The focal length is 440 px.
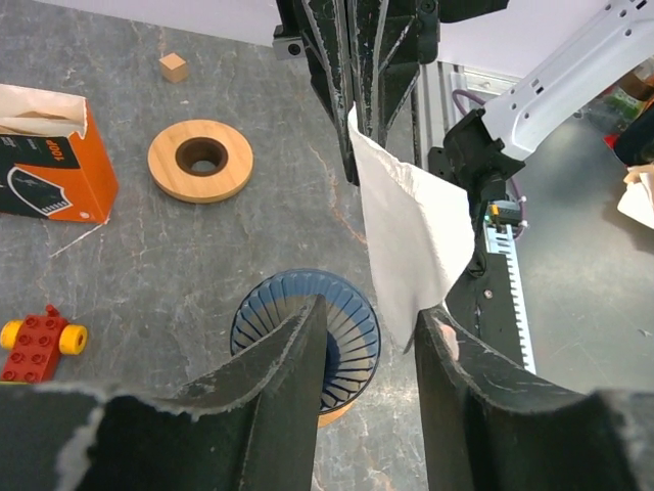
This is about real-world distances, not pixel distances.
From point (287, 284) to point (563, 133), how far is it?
2.071 feet

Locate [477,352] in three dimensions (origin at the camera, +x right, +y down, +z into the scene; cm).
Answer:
(3.2, 2.3, 9.1)

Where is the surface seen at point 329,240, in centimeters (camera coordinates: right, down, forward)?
(0.5, -0.6, 55.0)

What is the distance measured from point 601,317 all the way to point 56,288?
0.643 meters

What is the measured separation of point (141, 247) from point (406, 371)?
32.4 centimetres

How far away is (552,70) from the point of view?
16.02 inches

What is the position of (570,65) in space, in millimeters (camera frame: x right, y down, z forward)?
(230, -169, 393)

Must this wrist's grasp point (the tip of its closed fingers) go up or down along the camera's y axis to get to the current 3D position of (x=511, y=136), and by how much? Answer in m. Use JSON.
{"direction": "up", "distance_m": 0.133}

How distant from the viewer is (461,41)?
0.723 metres

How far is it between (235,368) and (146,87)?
0.633m

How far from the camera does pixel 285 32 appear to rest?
0.698 ft

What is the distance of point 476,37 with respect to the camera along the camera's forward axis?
0.714 m

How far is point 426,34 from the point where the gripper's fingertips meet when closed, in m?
0.128

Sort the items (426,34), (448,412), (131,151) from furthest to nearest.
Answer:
(131,151) > (426,34) > (448,412)

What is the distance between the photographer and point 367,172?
0.139 metres

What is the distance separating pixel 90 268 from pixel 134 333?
90mm

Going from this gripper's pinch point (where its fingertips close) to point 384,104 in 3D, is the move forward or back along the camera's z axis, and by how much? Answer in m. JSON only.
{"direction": "forward", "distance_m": 0.021}

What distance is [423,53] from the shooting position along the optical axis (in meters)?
0.204

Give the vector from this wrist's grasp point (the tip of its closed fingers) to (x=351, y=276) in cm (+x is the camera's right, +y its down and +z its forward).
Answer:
(1.6, 1.8, 38.2)

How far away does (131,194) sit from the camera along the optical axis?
0.543m

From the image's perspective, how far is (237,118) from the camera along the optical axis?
626 millimetres

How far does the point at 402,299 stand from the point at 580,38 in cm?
39.1

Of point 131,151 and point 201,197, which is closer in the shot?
point 201,197

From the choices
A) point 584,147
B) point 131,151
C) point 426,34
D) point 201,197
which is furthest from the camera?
point 584,147

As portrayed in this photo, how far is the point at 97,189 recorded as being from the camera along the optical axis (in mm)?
483

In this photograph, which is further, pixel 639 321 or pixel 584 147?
pixel 584 147

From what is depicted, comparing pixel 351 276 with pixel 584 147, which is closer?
pixel 351 276
